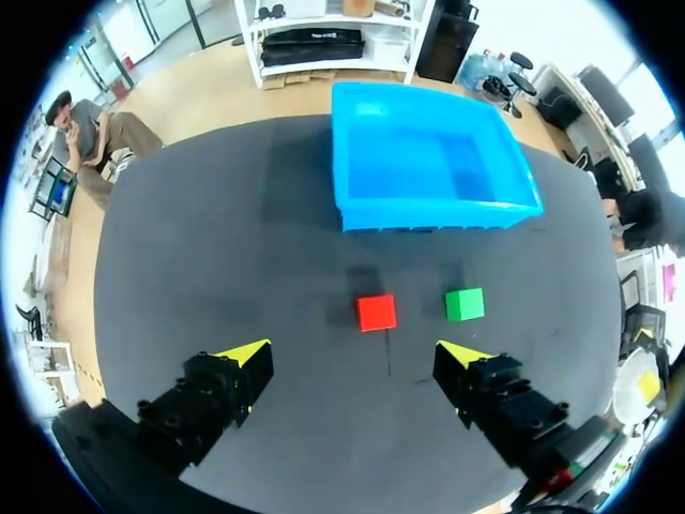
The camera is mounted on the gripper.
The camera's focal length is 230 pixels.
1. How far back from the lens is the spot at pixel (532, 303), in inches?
9
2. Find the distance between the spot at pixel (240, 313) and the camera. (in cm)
21
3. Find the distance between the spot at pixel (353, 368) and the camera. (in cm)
20
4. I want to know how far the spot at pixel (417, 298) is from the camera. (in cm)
22
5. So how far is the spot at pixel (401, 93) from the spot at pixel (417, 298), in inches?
9
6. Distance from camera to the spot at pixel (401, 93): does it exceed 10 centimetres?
yes
